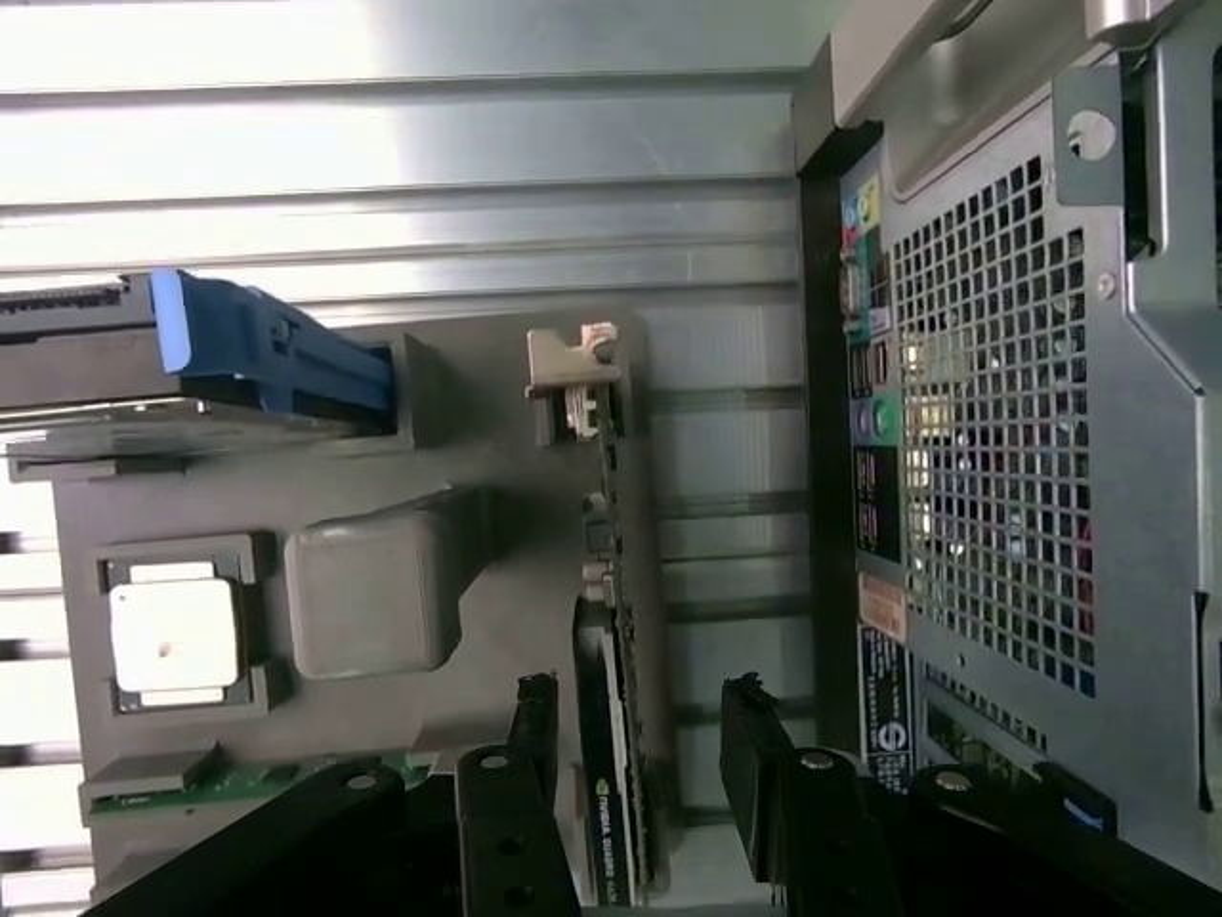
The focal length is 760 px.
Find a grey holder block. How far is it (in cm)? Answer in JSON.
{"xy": [379, 581], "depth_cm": 13.7}
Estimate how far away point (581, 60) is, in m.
0.277
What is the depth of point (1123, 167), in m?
0.132
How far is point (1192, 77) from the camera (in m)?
0.131
